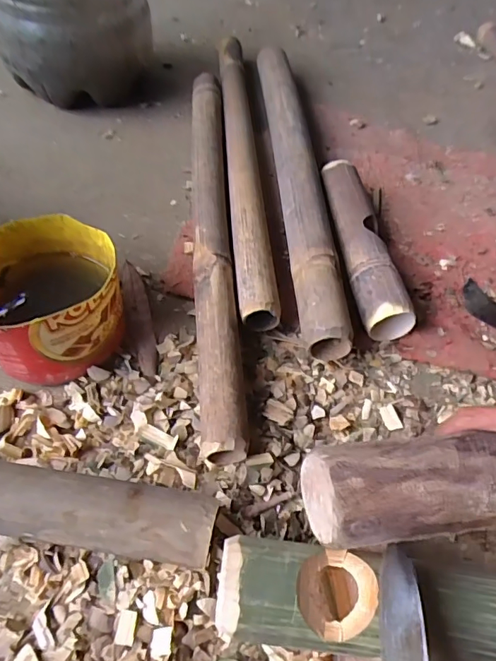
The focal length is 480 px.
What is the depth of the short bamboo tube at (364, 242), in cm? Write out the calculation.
Opposite edges: (329, 162), (395, 340)
True span ≈ 24.1 cm
Span in the image = √((395 - 329)² + (340 - 162)²) = 190 px
Distance = focal length × true span / span in the image = 480 × 24.1 / 190 = 60.9 cm
